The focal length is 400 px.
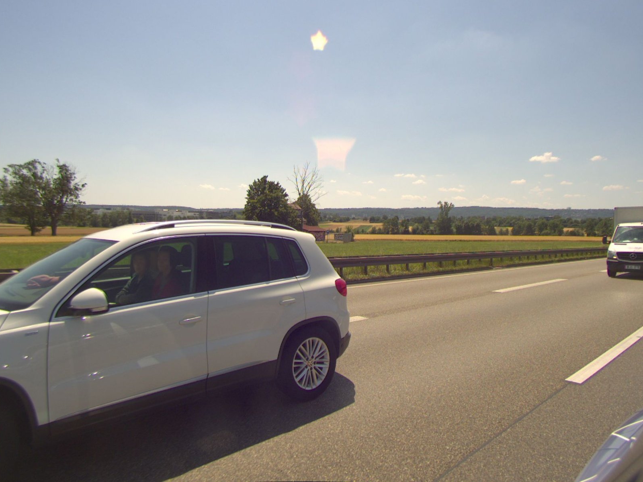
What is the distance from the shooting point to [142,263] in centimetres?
324

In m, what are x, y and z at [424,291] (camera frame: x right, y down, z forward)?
(2.90, 1.37, 11.44)

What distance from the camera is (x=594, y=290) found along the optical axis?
12.0 meters

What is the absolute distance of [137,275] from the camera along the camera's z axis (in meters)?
3.10

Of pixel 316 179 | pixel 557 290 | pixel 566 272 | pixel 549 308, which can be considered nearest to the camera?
pixel 549 308

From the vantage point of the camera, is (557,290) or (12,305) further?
(557,290)

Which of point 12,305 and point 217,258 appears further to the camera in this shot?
point 217,258

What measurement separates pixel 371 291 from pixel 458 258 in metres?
9.04

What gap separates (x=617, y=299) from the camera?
10.3 m

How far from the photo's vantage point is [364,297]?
10194 millimetres

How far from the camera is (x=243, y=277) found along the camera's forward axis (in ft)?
12.0

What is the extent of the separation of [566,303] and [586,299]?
116 centimetres

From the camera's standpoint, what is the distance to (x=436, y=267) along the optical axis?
58.4 feet

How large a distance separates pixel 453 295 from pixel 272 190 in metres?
67.2

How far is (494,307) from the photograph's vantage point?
8.92m

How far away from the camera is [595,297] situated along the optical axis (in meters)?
10.5

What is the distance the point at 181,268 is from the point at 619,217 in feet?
70.8

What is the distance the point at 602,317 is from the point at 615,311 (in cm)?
80

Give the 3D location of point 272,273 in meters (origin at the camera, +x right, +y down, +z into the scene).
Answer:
(-0.45, 0.28, 3.60)

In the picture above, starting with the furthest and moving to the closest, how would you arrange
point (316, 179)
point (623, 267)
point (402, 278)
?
point (316, 179) > point (623, 267) > point (402, 278)

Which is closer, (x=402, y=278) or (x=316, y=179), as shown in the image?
(x=402, y=278)

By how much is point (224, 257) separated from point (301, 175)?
76523 millimetres

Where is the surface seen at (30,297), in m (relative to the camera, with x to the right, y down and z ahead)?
(-2.21, 0.41, 2.94)
